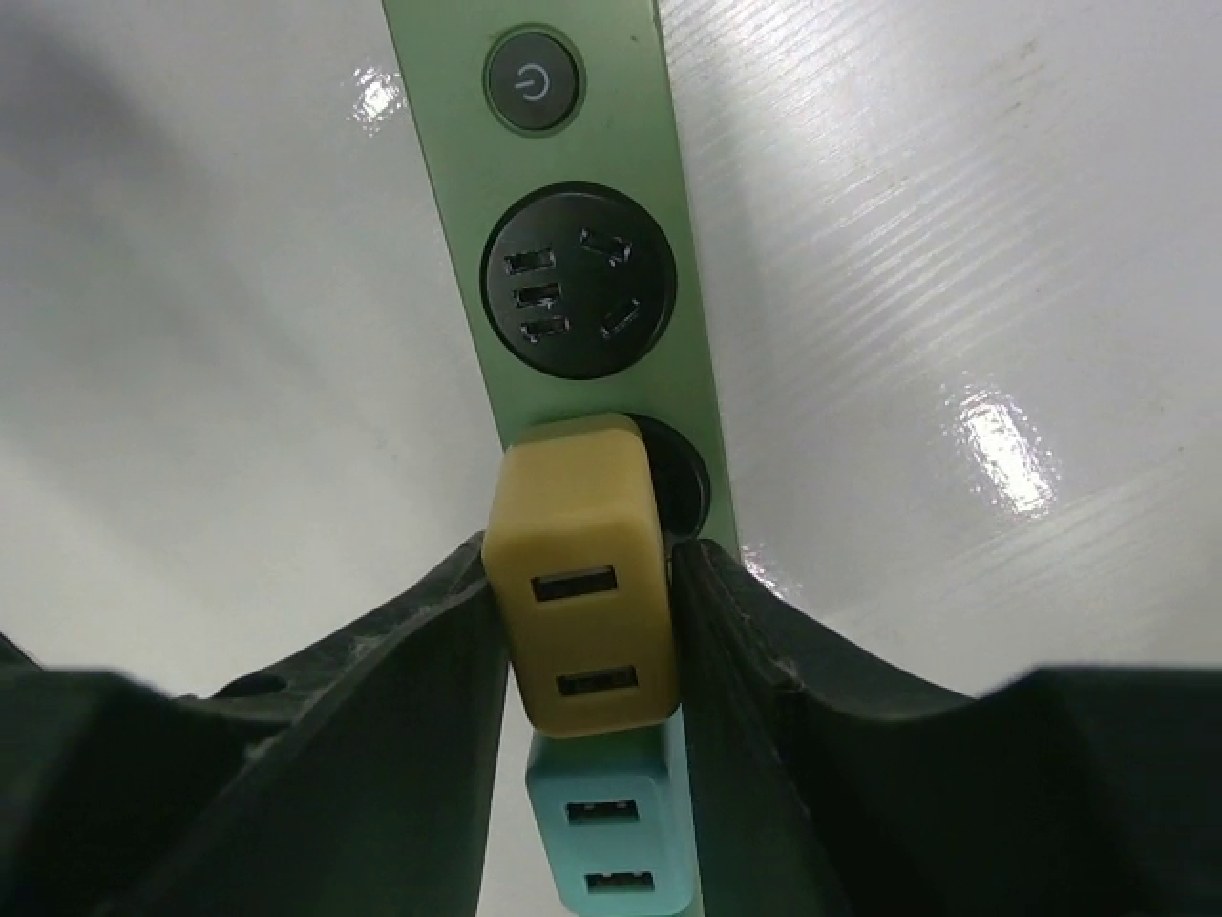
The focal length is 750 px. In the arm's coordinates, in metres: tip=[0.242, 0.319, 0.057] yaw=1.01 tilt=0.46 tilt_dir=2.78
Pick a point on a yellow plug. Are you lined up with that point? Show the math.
Yellow plug: at (575, 554)
Where the gripper would land: (593, 546)
Offset right in the picture ≈ 0.000 m
Offset up in the picture ≈ 0.017 m
Picture right, in the arm's axes = (cos(yaw), sin(yaw)) = (cos(1.01), sin(1.01)) = (0.532, 0.847)
Picture up, in the arm's axes = (-sin(yaw), cos(yaw)) = (-0.847, 0.532)
Move = offset right · picture right + offset up · picture up = 0.000 · (0.532, 0.847) + 0.017 · (-0.847, 0.532) = (-0.014, 0.009) m
Target = tip + move = (0.242, 0.319) + (-0.014, 0.009) = (0.228, 0.328) m
Distance to move = √((-0.014)² + 0.009²) = 0.017 m
Lined up (within 0.02 m)? 0.017 < 0.02, so yes
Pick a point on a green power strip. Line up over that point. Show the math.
Green power strip: at (608, 134)
Where the gripper would land: (593, 546)
Offset right in the picture ≈ 0.001 m
Offset up in the picture ≈ 0.076 m
Picture right, in the arm's axes = (cos(yaw), sin(yaw)) = (cos(1.01), sin(1.01)) = (0.532, 0.847)
Picture up, in the arm's axes = (-sin(yaw), cos(yaw)) = (-0.847, 0.532)
Move = offset right · picture right + offset up · picture up = 0.001 · (0.532, 0.847) + 0.076 · (-0.847, 0.532) = (-0.064, 0.041) m
Target = tip + move = (0.242, 0.319) + (-0.064, 0.041) = (0.178, 0.360) m
Distance to move = √((-0.064)² + 0.041²) = 0.076 m
Lined up before moving (within 0.02 m)? 0.076 ≥ 0.02, so no
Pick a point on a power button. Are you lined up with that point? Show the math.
Power button: at (531, 67)
Where the gripper would land: (593, 546)
Offset right in the picture ≈ -0.012 m
Offset up in the picture ≈ 0.086 m
Picture right, in the arm's axes = (cos(yaw), sin(yaw)) = (cos(1.01), sin(1.01)) = (0.532, 0.847)
Picture up, in the arm's axes = (-sin(yaw), cos(yaw)) = (-0.847, 0.532)
Move = offset right · picture right + offset up · picture up = -0.012 · (0.532, 0.847) + 0.086 · (-0.847, 0.532) = (-0.079, 0.036) m
Target = tip + move = (0.242, 0.319) + (-0.079, 0.036) = (0.163, 0.355) m
Distance to move = √((-0.079)² + 0.036²) = 0.087 m
Lined up (within 0.02 m)? 0.087 ≥ 0.02, so no
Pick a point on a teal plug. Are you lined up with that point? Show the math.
Teal plug: at (608, 793)
Where the gripper would land: (593, 546)
Offset right in the picture ≈ 0.006 m
Offset up in the picture ≈ -0.032 m
Picture right, in the arm's axes = (cos(yaw), sin(yaw)) = (cos(1.01), sin(1.01)) = (0.532, 0.847)
Picture up, in the arm's axes = (-sin(yaw), cos(yaw)) = (-0.847, 0.532)
Move = offset right · picture right + offset up · picture up = 0.006 · (0.532, 0.847) + (-0.032) · (-0.847, 0.532) = (0.030, -0.012) m
Target = tip + move = (0.242, 0.319) + (0.030, -0.012) = (0.272, 0.307) m
Distance to move = √(0.030² + (-0.012)²) = 0.032 m
Lined up (within 0.02 m)? 0.032 ≥ 0.02, so no
